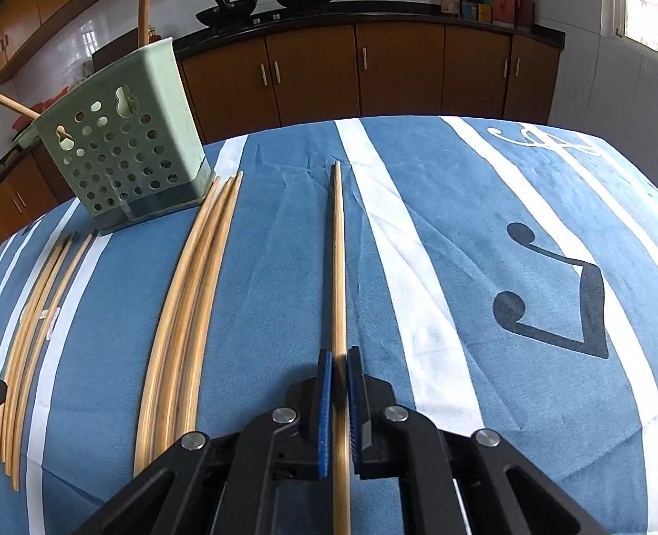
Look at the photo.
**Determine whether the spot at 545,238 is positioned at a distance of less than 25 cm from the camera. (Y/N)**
Y

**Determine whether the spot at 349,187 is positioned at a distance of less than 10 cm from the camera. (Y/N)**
N

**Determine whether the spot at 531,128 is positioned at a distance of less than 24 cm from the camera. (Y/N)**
N

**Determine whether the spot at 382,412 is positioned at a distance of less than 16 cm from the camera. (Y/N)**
Y

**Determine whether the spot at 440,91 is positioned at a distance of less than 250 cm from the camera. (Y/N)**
Y

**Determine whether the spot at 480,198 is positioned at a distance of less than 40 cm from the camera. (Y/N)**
Y

